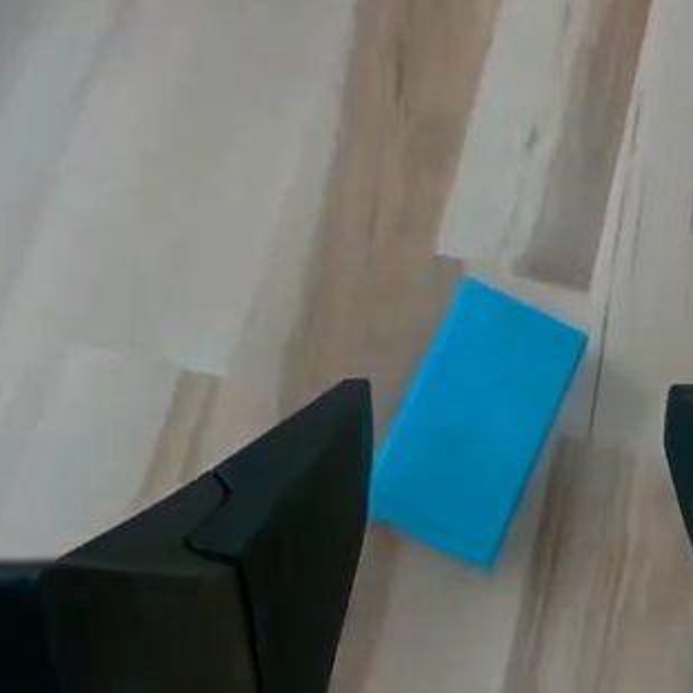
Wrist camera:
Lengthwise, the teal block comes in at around 7.2 centimetres.
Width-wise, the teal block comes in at 3.6 centimetres.
